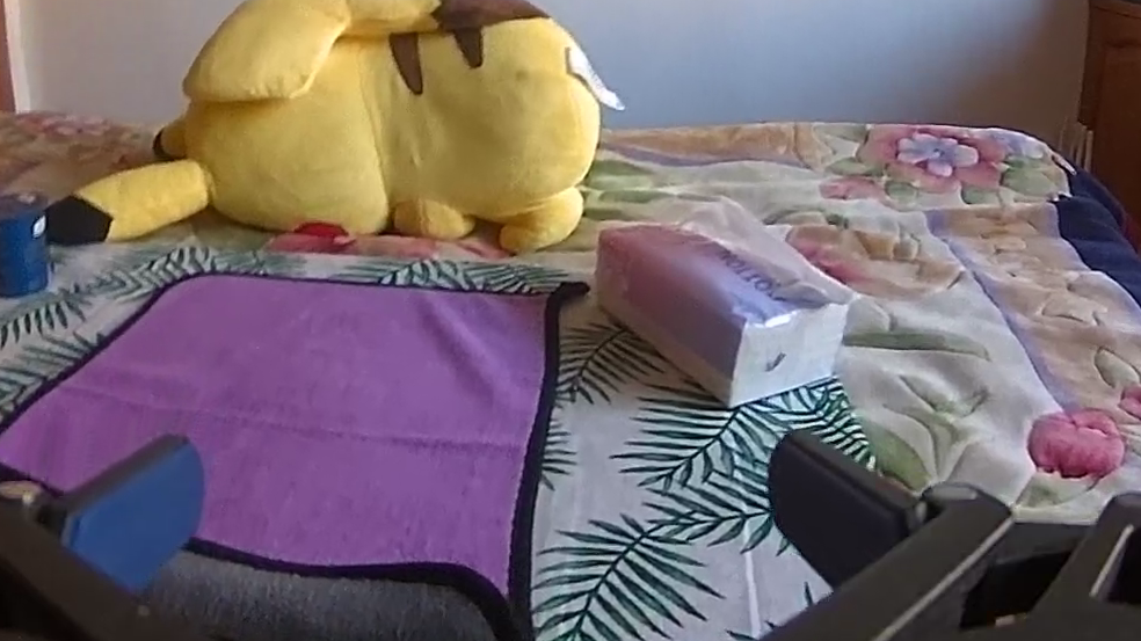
**If pixel size alone were used to judge real size, would that method underestimate or overestimate the tissue pack at x=740, y=313 relative to the yellow plush at x=424, y=115?**
Overestimate

**If the rule is 'grab the yellow plush at x=424, y=115 unless it is farther from the camera than the tissue pack at x=740, y=313', should the yellow plush at x=424, y=115 be grabbed?**
No

**Is it accurate to tell a viewer of this photo that the tissue pack at x=740, y=313 sits on the left side of the blue cup at x=6, y=225?**
No

**With x set to the tissue pack at x=740, y=313's center column, would img[:, :x] contain the yellow plush at x=424, y=115's center?**
Yes

**To find the yellow plush at x=424, y=115 in the image after spotting the blue cup at x=6, y=225, should I look left or right?**
Right

**If the photo is cropped starting at the lower edge, would the blue cup at x=6, y=225 be removed before the yellow plush at x=424, y=115?**
Yes

